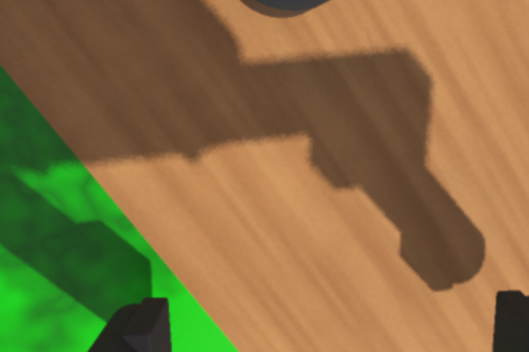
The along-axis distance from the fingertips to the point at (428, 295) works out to 1.4 cm.
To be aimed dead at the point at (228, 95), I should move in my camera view up.
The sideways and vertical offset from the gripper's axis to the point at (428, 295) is 2.7 cm to the right and 0.2 cm up.
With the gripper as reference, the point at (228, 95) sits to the left.
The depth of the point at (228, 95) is 10.7 cm.
